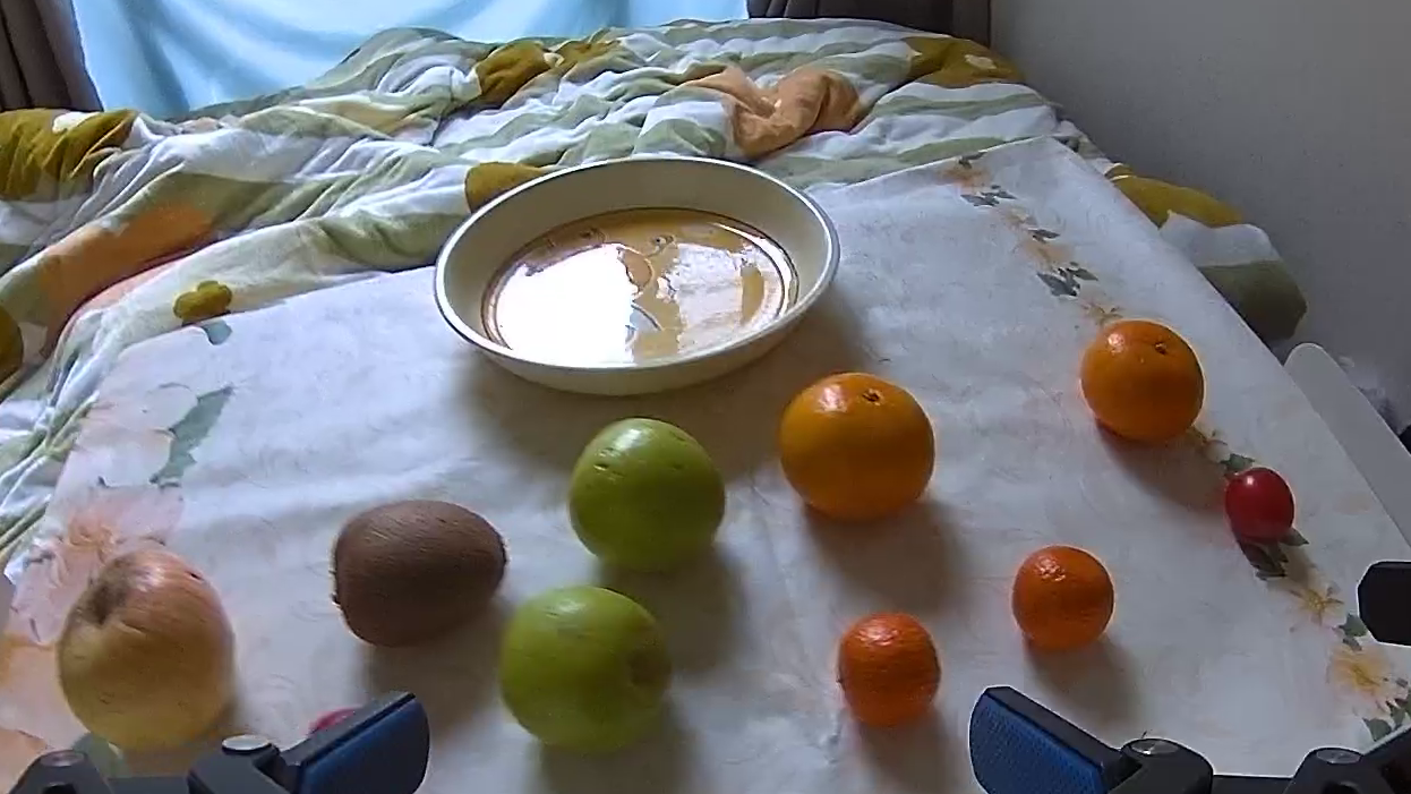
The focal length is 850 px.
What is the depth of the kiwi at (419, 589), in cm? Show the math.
True size ≈ 4.8 cm
Edge pixels: (419, 501), (419, 641)
Apparent size = 641 - 501 = 140 px
Depth = focal length × true size / apparent size = 850 × 4.8 / 140 = 29.1 cm
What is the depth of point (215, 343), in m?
0.421
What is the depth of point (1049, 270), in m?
0.425
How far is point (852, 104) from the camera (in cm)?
95.8
